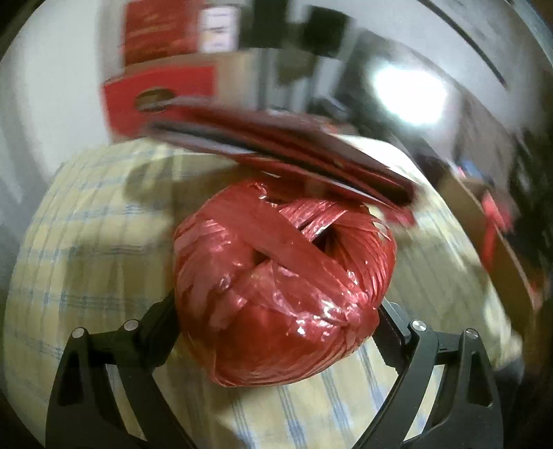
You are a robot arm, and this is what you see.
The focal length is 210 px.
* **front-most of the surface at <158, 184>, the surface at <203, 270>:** The surface at <203, 270>
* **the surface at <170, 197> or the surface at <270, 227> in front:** The surface at <270, 227>
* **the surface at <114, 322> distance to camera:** 102 millimetres
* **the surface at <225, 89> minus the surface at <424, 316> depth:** 387 millimetres
